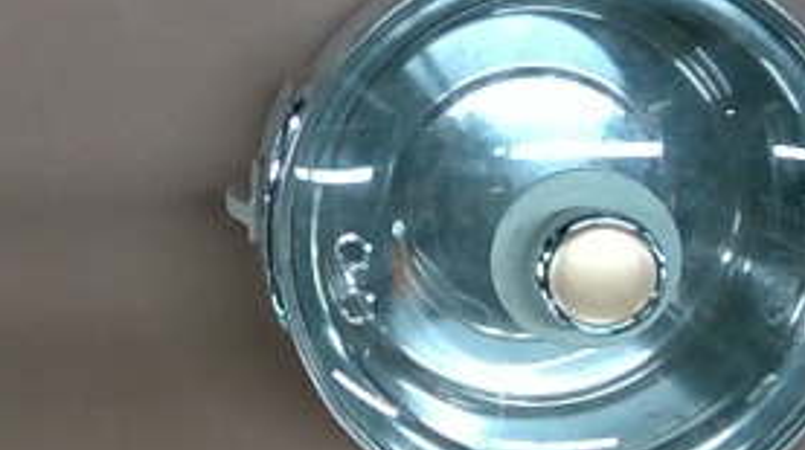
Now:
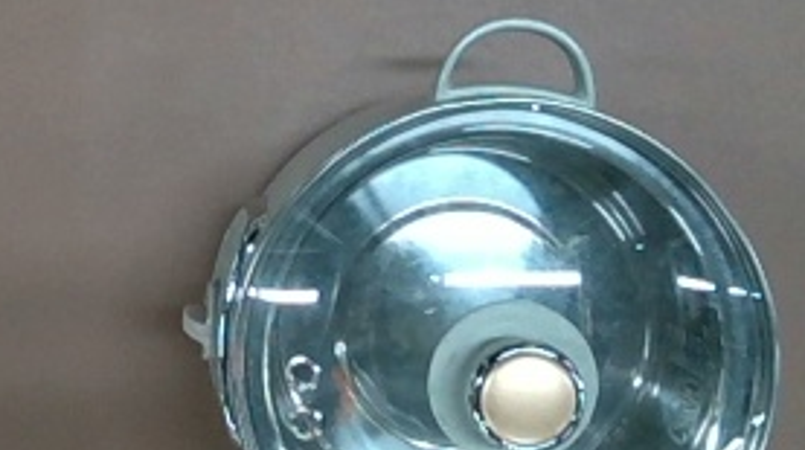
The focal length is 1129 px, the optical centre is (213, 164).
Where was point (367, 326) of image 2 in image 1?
[427, 203]
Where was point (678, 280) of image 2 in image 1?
[774, 147]
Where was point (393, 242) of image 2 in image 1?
[454, 113]
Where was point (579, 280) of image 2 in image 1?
[661, 148]
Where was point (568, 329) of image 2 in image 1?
[647, 198]
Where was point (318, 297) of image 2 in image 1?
[371, 175]
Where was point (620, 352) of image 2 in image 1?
[707, 226]
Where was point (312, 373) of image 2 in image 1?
[363, 251]
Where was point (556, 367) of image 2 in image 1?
[634, 239]
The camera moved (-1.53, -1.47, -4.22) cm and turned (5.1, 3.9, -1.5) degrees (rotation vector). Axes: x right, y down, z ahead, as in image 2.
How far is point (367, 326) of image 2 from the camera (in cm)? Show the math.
In image 1: (427, 203)
Lens distortion: small
Corrected for the turn = (427, 203) rotated by (-5.1, -3.9, 1.5) degrees = (347, 308)
Disparity in x = 347 - 367 = -20 px
Pixels from centre = 347 - 213 = 134 px
Depth = (focal length * move right - pixels from centre * move ahead) / disparity = (1129 * (-1.53) - 134 * (-4.22)) / (-20) = (-1727.37 - (-565.48)) / (-20) = -1161.89 / (-20) = 58.1 cm
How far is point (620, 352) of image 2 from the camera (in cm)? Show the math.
In image 1: (707, 226)
Lens distortion: small
Corrected for the turn = (707, 226) rotated by (-5.1, -3.9, 1.5) degrees = (619, 336)
Disparity in y = 336 - 352 = -16 px
Pixels from centre = 336 - 164 = 172 px
Depth = (focal length * move down - pixels from centre * move ahead) / disparity = (1129 * (-1.47) - 172 * (-4.22)) / (-16) = (-1659.63 - (-725.84)) / (-16) = -933.79 / (-16) = 58.4 cm
